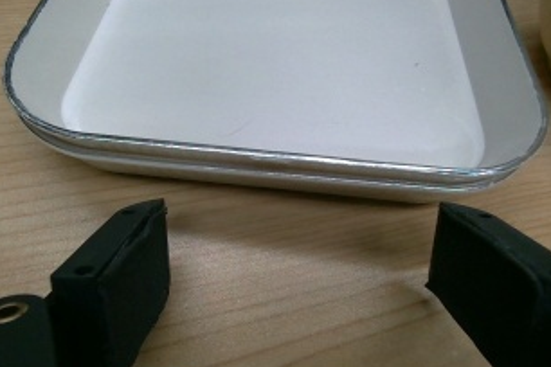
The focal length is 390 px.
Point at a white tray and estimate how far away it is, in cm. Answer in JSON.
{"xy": [353, 90], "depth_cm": 13.6}
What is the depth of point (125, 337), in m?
0.069
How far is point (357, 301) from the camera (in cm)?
10.5
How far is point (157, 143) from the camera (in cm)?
9.5
